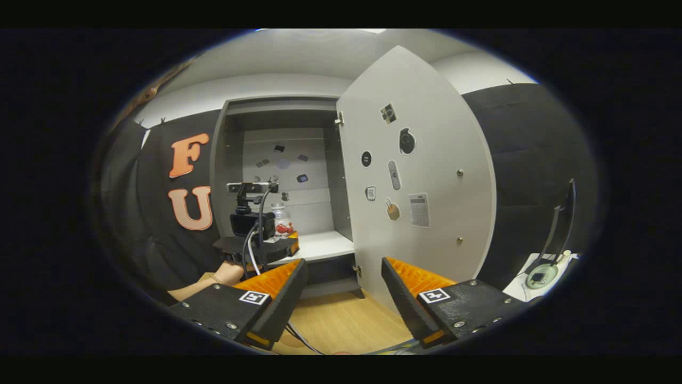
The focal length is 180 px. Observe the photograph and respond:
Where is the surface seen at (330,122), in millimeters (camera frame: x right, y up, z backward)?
(-50, 351, -649)

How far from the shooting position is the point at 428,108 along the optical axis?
17.3 cm

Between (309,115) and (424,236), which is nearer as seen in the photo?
(424,236)

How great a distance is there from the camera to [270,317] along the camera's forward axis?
0.195ft

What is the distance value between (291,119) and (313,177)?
306 mm

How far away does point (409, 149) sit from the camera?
226mm

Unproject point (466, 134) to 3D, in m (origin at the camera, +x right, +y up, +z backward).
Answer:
(0.131, 0.074, -0.133)

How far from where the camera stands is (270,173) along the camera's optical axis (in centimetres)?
68.3

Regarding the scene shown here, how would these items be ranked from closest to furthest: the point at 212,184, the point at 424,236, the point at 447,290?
the point at 447,290, the point at 424,236, the point at 212,184

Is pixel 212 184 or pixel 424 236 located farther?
pixel 212 184

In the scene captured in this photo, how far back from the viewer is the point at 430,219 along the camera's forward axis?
20.5cm

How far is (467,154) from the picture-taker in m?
0.138

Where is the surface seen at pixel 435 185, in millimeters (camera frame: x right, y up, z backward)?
(117, 15, -190)

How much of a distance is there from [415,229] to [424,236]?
0.021 metres

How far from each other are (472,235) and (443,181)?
0.080 meters

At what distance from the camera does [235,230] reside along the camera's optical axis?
26.8 cm

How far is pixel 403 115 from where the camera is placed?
0.725 ft

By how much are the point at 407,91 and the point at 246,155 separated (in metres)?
0.664

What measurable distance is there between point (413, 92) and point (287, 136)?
63.5cm

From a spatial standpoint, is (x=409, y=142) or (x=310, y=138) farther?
(x=310, y=138)

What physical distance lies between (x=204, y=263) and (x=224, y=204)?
47.1cm

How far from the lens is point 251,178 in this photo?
644 millimetres

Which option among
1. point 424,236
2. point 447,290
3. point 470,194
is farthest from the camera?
point 424,236
